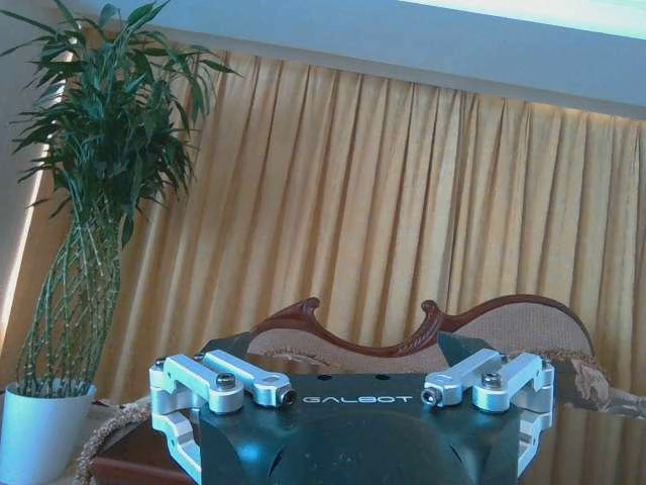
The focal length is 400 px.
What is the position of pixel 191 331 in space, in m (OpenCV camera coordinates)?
(-0.810, 0.510, 2.391)

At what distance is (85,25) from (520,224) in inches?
114.37

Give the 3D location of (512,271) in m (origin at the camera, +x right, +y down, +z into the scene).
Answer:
(1.157, 0.148, 2.451)

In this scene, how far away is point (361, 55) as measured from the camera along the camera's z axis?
7.316ft

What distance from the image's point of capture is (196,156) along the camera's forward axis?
247.9 cm

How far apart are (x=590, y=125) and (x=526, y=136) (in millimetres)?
439

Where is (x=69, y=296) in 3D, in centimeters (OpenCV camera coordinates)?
(-110.2, 21.1, 169.1)

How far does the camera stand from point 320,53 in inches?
94.77

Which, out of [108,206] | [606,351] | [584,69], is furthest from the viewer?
[606,351]

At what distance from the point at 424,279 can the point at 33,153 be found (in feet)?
8.014

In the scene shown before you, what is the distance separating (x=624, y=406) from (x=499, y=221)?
1271mm

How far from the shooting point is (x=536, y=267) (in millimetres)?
2477

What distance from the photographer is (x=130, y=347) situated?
2.318 m

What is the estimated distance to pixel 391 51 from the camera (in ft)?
7.034

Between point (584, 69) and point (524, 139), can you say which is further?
point (524, 139)

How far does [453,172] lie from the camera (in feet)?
8.087

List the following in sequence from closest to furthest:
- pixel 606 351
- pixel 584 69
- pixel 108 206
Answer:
1. pixel 108 206
2. pixel 584 69
3. pixel 606 351

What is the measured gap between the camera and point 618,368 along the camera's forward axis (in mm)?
2360

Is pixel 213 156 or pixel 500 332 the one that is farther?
pixel 213 156

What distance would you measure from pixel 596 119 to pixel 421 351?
6.611ft

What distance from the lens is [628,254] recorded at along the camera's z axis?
2.467m

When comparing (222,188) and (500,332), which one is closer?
(500,332)

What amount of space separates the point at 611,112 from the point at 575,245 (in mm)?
890
